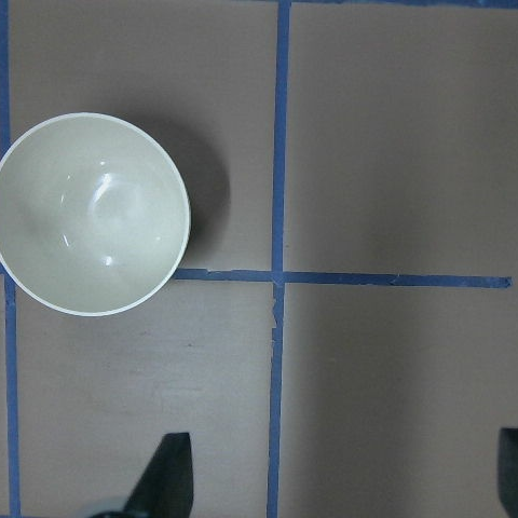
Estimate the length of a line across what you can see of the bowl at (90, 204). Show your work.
Actual size ≈ 15.4 cm
Edge pixels: (89, 113), (89, 315)
Size in the image = 315 - 113 = 202 px
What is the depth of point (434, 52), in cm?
42.5
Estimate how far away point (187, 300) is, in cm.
44.9
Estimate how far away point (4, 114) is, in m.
0.436
